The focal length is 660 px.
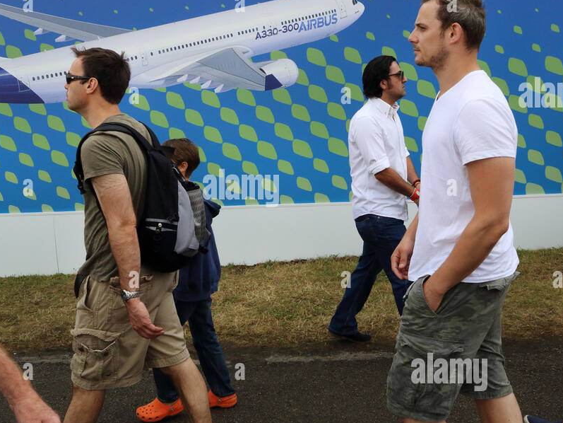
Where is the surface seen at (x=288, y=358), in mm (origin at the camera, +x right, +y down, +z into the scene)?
(51, 1109, 4961)

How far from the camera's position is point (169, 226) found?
10.2 feet

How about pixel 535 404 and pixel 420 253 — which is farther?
pixel 535 404

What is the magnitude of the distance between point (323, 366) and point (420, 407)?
234 centimetres

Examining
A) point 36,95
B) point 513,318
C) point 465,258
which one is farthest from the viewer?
point 36,95

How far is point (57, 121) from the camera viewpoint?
701 centimetres

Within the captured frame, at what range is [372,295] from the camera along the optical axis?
640 centimetres

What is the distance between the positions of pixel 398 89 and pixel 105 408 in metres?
3.01

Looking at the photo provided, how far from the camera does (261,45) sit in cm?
720

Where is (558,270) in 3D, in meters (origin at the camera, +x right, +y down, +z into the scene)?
(2.90, 0.62, 7.08)

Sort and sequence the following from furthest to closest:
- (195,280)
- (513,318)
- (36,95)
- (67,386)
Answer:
(36,95), (513,318), (67,386), (195,280)

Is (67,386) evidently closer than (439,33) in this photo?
No

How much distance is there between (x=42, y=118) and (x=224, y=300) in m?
2.86

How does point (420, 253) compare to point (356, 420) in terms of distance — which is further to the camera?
point (356, 420)

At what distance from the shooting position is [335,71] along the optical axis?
736 cm

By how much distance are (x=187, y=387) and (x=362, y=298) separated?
2.23 metres

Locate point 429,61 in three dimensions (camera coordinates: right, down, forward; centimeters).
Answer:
(60, -61, 272)

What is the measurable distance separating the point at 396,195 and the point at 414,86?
3136 mm

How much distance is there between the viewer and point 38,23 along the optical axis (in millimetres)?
6863

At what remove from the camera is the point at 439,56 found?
2681 millimetres

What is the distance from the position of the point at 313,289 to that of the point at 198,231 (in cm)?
311

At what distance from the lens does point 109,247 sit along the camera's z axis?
3.09 m

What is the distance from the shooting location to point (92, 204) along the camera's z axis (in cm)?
309
